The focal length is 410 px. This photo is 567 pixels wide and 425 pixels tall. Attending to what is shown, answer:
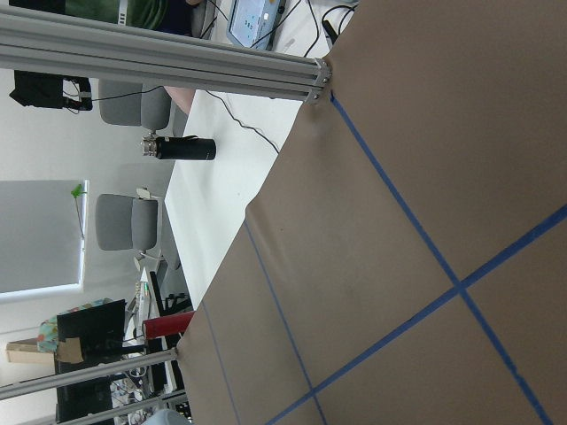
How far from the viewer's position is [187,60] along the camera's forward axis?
53.2 centimetres

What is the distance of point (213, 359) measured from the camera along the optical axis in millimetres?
1184

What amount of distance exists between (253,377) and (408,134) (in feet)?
2.296

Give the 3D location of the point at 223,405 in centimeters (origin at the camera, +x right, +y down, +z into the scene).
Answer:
(-16.9, 54.3, 114.0)

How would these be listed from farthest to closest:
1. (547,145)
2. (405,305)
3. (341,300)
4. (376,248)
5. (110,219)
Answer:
(110,219), (341,300), (376,248), (405,305), (547,145)

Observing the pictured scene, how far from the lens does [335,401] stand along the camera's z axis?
0.699 m

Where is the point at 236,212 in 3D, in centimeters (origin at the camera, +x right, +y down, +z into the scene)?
(-14.4, 0.5, 123.6)

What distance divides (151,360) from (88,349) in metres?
0.937

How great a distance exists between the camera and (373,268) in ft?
1.963

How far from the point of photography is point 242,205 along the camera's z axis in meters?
1.205

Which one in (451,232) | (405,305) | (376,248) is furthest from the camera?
(376,248)

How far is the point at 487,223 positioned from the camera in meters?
0.444

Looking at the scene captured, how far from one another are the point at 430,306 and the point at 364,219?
0.513ft

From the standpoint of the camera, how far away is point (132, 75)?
0.522 meters

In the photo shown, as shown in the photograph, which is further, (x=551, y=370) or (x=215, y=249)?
(x=215, y=249)

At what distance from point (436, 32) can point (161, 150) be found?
3.122 feet

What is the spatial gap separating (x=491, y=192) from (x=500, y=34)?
162 mm

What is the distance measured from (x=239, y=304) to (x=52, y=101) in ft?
2.697

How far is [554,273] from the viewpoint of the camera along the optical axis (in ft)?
1.278

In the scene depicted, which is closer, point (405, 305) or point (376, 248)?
point (405, 305)

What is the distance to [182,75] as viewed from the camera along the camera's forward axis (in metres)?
0.546

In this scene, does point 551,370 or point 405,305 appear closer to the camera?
point 551,370

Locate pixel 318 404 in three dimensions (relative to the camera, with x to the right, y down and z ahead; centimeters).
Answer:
(6.1, 35.0, 74.2)
